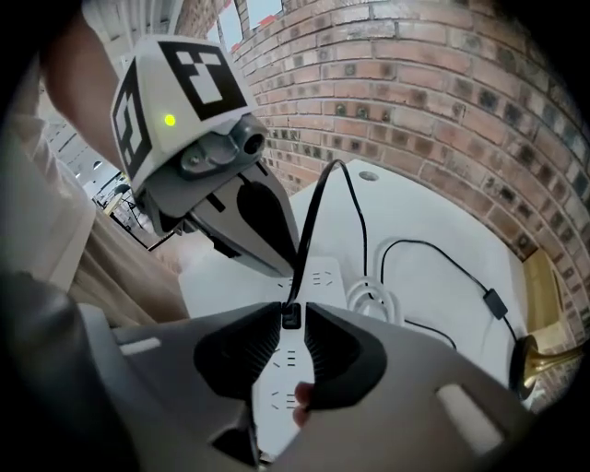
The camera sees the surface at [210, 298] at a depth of 7 in.
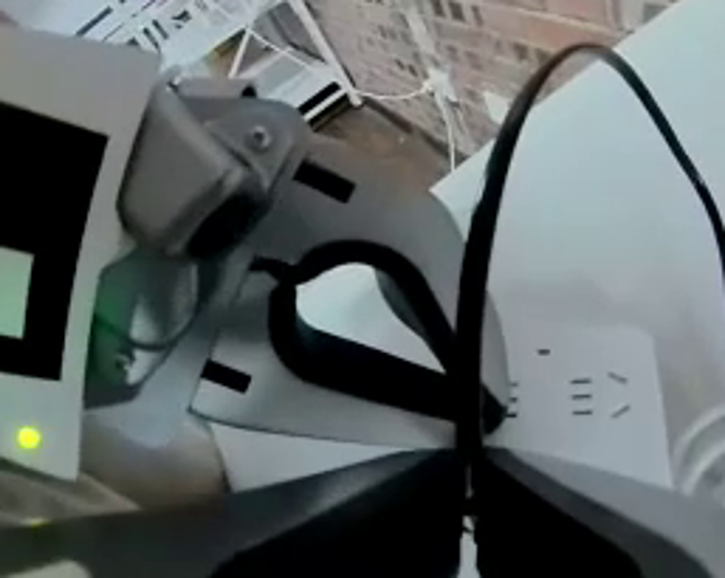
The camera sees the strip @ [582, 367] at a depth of 6 in.
